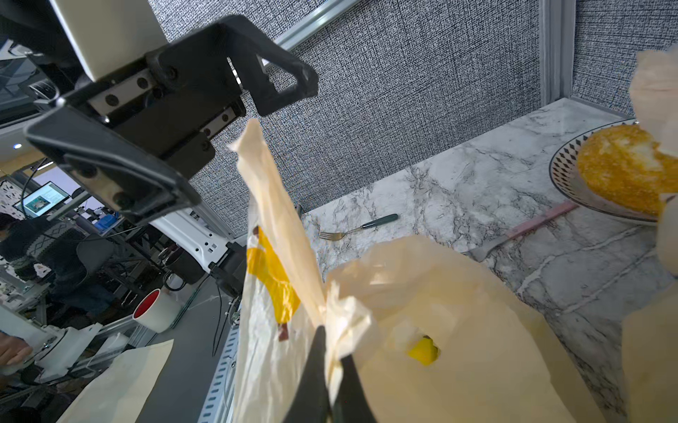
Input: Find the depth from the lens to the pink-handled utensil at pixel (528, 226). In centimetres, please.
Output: Maybe 36.8 cm.
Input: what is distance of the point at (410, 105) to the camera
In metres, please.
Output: Maybe 0.633 m.
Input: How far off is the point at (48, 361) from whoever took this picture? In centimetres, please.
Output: About 72.2 cm.
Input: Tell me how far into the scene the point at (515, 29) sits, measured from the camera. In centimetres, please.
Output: Depth: 53.4 cm.
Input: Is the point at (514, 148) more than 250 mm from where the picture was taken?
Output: yes
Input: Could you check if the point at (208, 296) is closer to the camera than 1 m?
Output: yes
